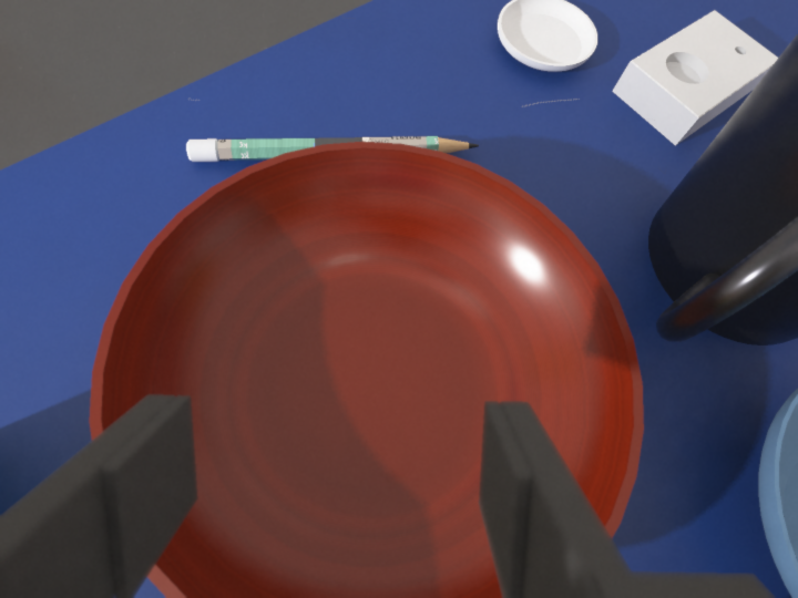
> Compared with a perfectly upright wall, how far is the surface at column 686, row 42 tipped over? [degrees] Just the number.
90
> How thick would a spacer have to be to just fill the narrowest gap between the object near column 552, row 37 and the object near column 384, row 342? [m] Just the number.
0.101
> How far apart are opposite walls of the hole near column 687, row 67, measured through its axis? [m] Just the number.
0.021
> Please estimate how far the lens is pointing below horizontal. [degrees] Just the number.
65
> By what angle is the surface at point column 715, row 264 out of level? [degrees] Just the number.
86
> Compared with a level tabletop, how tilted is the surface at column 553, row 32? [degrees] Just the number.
0
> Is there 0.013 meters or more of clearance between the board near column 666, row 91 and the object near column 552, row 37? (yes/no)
yes
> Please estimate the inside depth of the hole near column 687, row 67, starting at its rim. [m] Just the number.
0.006
